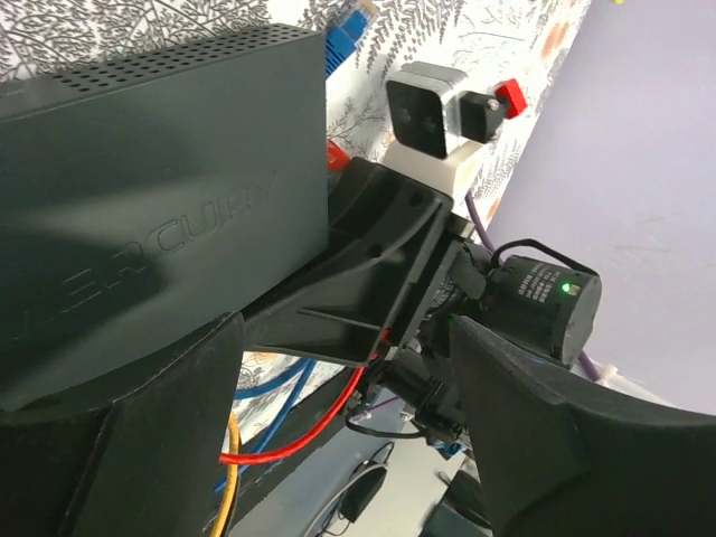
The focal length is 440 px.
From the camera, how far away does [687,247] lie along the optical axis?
0.581 m

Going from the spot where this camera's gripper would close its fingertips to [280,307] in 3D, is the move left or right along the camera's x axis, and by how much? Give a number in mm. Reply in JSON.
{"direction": "left", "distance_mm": 30}

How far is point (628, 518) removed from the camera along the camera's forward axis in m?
0.059

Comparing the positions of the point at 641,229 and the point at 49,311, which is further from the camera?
the point at 641,229

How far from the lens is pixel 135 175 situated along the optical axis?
0.122m

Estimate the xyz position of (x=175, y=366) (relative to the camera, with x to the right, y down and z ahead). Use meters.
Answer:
(-0.038, 0.021, 0.096)

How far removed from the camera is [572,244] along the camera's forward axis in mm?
665

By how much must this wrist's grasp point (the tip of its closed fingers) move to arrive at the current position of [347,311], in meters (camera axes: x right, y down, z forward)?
(0.000, 0.002, 0.078)

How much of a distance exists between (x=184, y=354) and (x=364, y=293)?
0.437 feet

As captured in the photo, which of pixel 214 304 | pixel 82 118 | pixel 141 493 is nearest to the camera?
pixel 141 493

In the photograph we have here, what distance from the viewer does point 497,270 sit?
0.905 feet

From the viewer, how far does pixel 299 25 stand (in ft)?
0.603

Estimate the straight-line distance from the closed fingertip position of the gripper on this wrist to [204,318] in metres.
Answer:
0.060

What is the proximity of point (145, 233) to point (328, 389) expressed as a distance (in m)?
0.343

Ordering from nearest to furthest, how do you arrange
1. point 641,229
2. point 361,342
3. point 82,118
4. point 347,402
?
point 82,118 → point 361,342 → point 347,402 → point 641,229

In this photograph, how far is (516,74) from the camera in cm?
44.4

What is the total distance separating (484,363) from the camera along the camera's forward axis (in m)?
0.112

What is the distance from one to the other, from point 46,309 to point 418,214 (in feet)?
0.507

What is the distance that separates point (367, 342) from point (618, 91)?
561mm

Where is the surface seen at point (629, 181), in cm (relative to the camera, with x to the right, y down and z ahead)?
(38.6, -12.5, 59.8)

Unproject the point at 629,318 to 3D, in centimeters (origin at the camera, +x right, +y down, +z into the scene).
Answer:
(41.8, 6.8, 64.8)

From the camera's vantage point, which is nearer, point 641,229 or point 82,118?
point 82,118

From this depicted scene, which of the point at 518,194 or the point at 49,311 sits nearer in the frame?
the point at 49,311

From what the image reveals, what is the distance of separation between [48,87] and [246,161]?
0.061m

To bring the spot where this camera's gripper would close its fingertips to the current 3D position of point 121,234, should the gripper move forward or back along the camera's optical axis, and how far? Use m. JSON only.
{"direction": "back", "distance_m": 0.023}

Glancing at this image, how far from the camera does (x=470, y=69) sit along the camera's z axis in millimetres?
346

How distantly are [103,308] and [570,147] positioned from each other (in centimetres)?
66.1
